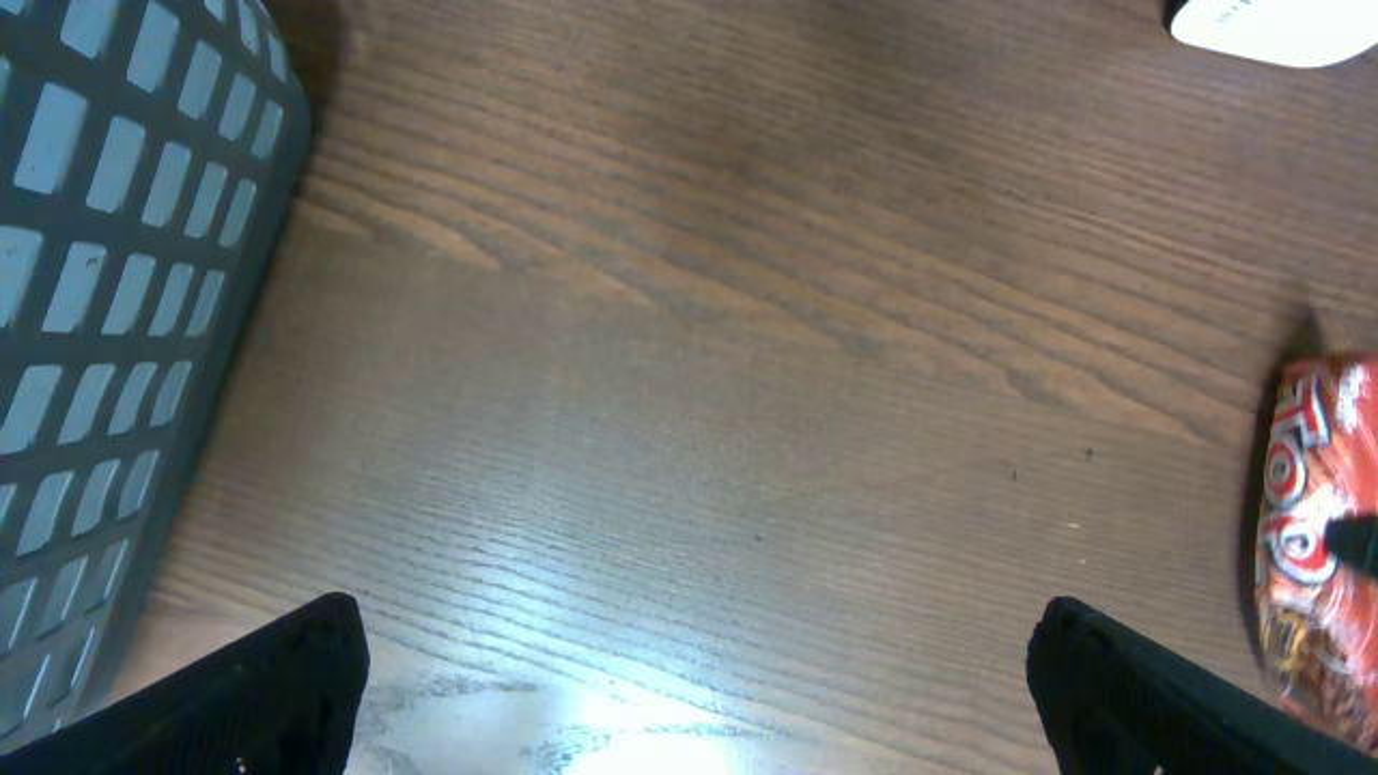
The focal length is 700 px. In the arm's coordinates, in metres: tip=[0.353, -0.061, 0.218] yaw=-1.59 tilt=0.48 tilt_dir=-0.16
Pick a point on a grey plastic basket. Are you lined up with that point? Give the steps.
Grey plastic basket: at (156, 121)
Going straight down, the gripper lands at: (656, 469)
Offset right in the image ≈ -0.150 m
Offset up in the image ≈ 0.112 m
Image right, in the arm's axes = (cos(yaw), sin(yaw)) = (cos(-1.59), sin(-1.59)) = (-0.019, -1.000)
Image up, in the arm's axes = (-sin(yaw), cos(yaw)) = (1.000, -0.019)
Move = offset right × image right + offset up × image up = -0.150 × (-0.019, -1.000) + 0.112 × (1.000, -0.019) = (0.115, 0.148) m
Goal = tip + move = (0.353, -0.061) + (0.115, 0.148) = (0.468, 0.087) m
Length of the move = √(0.115² + 0.148²) = 0.187 m
Lined up (within 0.02 m)? 0.187 ≥ 0.02, so no
